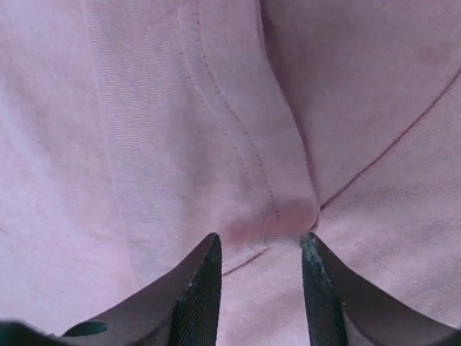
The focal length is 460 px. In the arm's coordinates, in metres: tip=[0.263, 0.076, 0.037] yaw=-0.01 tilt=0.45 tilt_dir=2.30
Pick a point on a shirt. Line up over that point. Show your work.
Shirt: at (365, 51)
Spot straight below the gripper: (277, 223)
Offset right in the picture: about 0.023 m
Offset up in the picture: about 0.061 m
Picture right, in the arm's axes = (cos(yaw), sin(yaw)) = (cos(-0.01), sin(-0.01)) = (1.000, -0.010)
Picture up, in the arm's axes = (-sin(yaw), cos(yaw)) = (0.010, 1.000)
Move = offset right * picture right + offset up * picture up = 0.023 * (1.000, -0.010) + 0.061 * (0.010, 1.000) = (0.024, 0.061) m
New position = tip + move = (0.263, 0.076) + (0.024, 0.061) = (0.287, 0.137) m
Length of the move = sqrt(0.024^2 + 0.061^2) = 0.066 m
Lined up to begin with (within 0.02 m)? 0.066 >= 0.02, so no
